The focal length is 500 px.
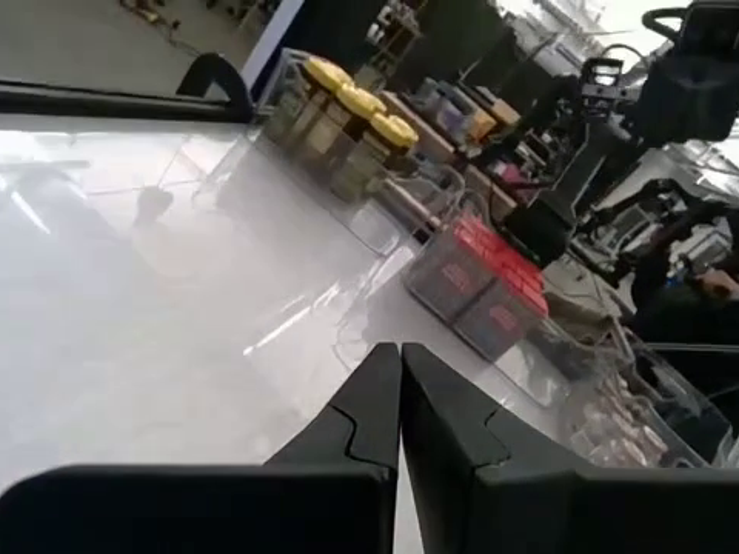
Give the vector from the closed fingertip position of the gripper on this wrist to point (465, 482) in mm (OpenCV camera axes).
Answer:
(5, 6, -47)

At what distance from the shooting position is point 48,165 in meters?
0.328

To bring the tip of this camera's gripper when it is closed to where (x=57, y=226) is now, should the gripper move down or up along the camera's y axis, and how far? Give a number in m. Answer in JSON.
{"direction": "up", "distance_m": 0.050}

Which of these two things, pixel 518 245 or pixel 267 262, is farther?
pixel 518 245

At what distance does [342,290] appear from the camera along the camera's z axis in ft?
1.511

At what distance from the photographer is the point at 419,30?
12.851ft

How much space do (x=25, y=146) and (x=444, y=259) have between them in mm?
382

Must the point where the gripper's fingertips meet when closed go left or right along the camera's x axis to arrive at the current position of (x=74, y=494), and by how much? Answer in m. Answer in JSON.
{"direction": "left", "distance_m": 0.027}

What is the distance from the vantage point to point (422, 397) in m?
0.080

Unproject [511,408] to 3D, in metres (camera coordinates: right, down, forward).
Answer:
(0.143, 0.132, 0.503)

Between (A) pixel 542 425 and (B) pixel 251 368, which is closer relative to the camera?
(B) pixel 251 368

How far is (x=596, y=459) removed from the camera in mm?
476

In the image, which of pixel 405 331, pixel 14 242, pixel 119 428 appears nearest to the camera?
pixel 119 428

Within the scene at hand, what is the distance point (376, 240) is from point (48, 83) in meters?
0.354

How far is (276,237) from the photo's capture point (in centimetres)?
45.2

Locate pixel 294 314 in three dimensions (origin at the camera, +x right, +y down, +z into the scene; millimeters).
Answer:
(-58, 29, 385)

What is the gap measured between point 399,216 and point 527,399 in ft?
1.002

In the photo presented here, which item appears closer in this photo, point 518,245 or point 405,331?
point 405,331

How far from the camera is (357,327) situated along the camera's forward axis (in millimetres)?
431

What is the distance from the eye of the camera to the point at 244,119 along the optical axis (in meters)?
0.604

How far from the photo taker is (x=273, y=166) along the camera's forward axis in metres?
0.564

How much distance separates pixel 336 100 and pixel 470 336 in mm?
308

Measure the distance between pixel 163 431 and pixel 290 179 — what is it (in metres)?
0.376

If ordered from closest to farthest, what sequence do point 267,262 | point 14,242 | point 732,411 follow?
point 14,242
point 267,262
point 732,411

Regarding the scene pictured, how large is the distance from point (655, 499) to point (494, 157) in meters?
1.917

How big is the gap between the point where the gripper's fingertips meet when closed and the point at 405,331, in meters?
0.373

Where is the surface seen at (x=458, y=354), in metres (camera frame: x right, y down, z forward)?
(0.091, 0.080, 0.515)
